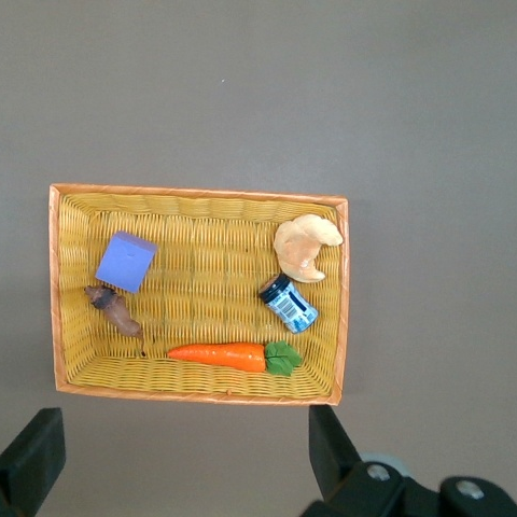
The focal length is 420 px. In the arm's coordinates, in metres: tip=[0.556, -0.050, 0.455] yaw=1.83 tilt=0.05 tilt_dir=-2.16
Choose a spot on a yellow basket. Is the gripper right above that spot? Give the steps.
Yellow basket: pixel (214, 259)
Going straight down, the gripper lands at: (215, 276)
Error right in the image: about -0.001 m
Error up in the image: about 0.025 m
Image right, in the arm's axes = (cos(yaw), sin(yaw)) = (cos(1.83), sin(1.83)) = (-0.256, 0.967)
Image up, in the arm's axes = (-sin(yaw), cos(yaw)) = (-0.967, -0.256)
Move = error right * image right + error up * image up = -0.001 * (-0.256, 0.967) + 0.025 * (-0.967, -0.256) = (-0.024, -0.007) m
Target = tip + move = (0.556, -0.050) + (-0.024, -0.007) = (0.532, -0.057) m
Length of the move = sqrt((-0.024)^2 + (-0.007)^2) = 0.025 m
Lined up (within 0.02 m)? 0.025 >= 0.02, so no
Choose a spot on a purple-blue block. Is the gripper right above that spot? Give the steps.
Purple-blue block: pixel (128, 257)
Going straight down, the gripper lands at: (215, 276)
Error right in the image: about -0.110 m
Error up in the image: about 0.033 m
Image right, in the arm's axes = (cos(yaw), sin(yaw)) = (cos(1.83), sin(1.83)) = (-0.256, 0.967)
Image up, in the arm's axes = (-sin(yaw), cos(yaw)) = (-0.967, -0.256)
Move = error right * image right + error up * image up = -0.110 * (-0.256, 0.967) + 0.033 * (-0.967, -0.256) = (-0.004, -0.115) m
Target = tip + move = (0.556, -0.050) + (-0.004, -0.115) = (0.552, -0.165) m
Length of the move = sqrt((-0.004)^2 + (-0.115)^2) = 0.115 m
Lined up (within 0.02 m)? 0.115 >= 0.02, so no
